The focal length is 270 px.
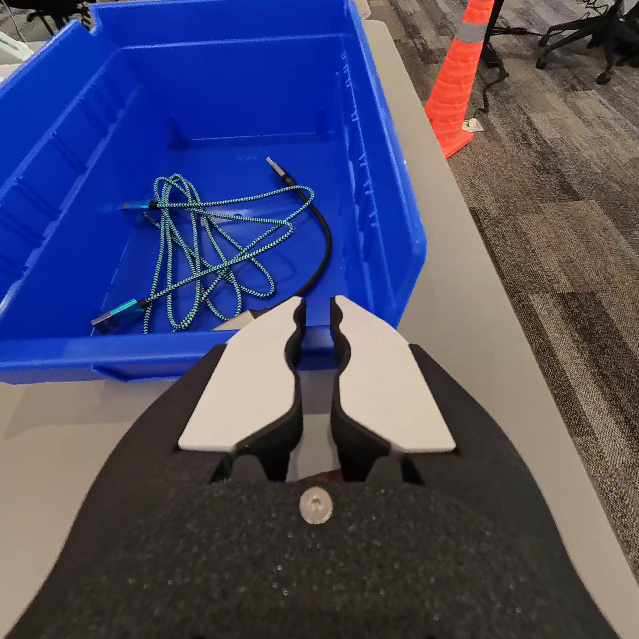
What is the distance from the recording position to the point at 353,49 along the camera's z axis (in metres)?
0.19

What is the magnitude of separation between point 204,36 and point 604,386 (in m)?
1.28

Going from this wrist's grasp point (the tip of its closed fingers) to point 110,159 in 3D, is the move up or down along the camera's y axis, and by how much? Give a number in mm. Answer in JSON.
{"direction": "up", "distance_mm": 119}

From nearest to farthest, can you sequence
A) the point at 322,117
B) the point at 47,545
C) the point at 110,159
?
the point at 47,545, the point at 110,159, the point at 322,117

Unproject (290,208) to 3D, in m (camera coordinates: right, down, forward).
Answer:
(-0.026, -0.101, 0.242)

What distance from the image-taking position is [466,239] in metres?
0.22

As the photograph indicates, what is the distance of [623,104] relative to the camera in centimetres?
161.8

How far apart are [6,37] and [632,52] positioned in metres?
3.21

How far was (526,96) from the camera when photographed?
1.71 meters

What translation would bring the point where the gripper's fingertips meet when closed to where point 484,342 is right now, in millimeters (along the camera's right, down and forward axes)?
(110, 25, 35)

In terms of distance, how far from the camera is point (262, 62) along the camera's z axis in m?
0.25

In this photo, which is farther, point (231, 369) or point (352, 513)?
point (231, 369)

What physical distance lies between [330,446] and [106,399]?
143 millimetres

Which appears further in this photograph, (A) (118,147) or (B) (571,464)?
(A) (118,147)

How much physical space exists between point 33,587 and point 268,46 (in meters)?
0.40

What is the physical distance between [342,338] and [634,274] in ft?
5.14

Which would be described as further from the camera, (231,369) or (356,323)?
(356,323)

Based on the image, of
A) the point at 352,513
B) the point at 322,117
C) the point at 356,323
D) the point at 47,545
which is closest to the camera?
the point at 352,513

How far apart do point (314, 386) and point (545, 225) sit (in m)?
1.51

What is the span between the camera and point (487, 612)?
0.04 meters

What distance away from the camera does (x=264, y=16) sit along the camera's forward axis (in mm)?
226

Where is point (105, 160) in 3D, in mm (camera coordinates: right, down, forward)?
(-169, -125, 211)

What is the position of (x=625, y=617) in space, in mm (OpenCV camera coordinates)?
(132, 129, 116)

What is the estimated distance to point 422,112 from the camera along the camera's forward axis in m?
0.32

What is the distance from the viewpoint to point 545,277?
1067 mm

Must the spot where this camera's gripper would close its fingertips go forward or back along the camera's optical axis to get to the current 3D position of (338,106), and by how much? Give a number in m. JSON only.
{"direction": "forward", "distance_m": 0.101}

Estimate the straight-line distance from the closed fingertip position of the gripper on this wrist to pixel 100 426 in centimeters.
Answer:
15.2
